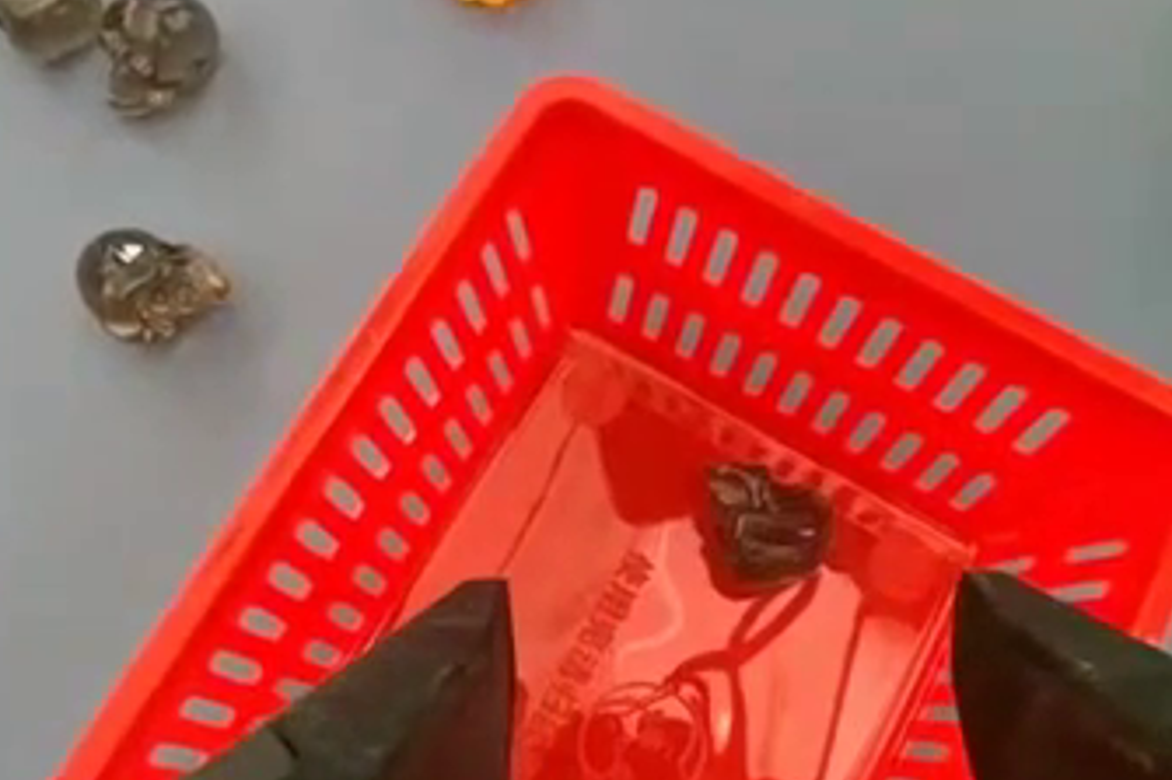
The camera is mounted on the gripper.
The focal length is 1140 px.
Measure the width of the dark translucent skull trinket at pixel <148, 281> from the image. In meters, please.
0.020 m
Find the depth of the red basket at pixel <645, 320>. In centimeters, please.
20.1 cm
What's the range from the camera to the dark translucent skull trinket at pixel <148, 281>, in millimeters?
200 mm
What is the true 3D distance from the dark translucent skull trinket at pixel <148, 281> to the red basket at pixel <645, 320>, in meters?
0.088 m
